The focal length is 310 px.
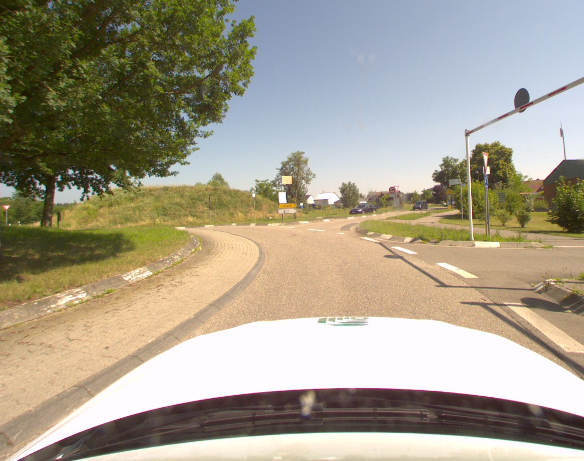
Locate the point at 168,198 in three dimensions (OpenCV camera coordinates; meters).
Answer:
(-13.93, -3.80, 38.82)

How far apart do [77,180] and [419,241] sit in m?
17.5

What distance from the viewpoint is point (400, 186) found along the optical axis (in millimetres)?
26617

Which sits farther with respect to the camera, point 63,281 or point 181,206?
point 181,206

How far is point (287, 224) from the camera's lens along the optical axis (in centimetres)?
2256

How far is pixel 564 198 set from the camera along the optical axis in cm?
1319

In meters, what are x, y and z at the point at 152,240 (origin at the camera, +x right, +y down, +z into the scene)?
(-4.50, 0.27, 11.27)

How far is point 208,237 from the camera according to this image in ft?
44.9

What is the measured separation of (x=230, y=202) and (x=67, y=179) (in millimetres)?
21814

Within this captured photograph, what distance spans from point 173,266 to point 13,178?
14.0 metres

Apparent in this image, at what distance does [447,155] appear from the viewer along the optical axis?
1883 inches

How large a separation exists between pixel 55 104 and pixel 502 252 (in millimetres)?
9921

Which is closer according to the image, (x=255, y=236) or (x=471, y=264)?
(x=471, y=264)

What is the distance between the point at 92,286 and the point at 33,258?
3454mm

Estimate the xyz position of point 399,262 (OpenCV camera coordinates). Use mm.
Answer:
(2659, 782, 7467)

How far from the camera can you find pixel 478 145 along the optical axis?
49.8 meters

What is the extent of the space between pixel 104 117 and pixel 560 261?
9.74 metres

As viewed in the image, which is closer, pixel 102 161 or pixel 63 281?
pixel 63 281

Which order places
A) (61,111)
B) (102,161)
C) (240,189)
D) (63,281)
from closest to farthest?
1. (61,111)
2. (63,281)
3. (102,161)
4. (240,189)

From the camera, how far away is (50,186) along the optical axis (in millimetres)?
15178

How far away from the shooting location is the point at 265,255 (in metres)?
9.43

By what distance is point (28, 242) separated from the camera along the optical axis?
9.27 metres

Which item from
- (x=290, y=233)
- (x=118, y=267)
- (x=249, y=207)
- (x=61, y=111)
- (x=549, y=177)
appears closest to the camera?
(x=61, y=111)
